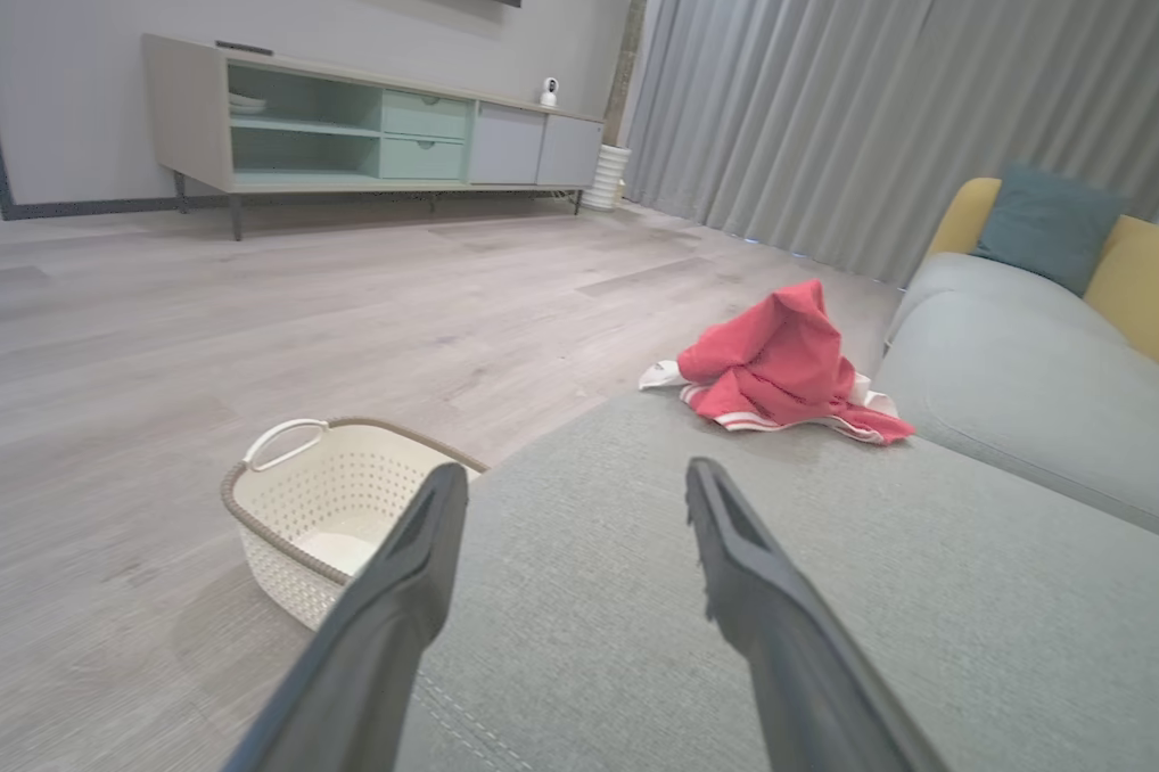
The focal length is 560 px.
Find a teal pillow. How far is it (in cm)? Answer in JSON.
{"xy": [1046, 224], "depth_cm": 217.3}
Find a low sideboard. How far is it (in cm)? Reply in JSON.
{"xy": [359, 128], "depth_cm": 189.1}
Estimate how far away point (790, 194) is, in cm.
350.0
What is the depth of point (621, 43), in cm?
325.5
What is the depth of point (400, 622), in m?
0.073
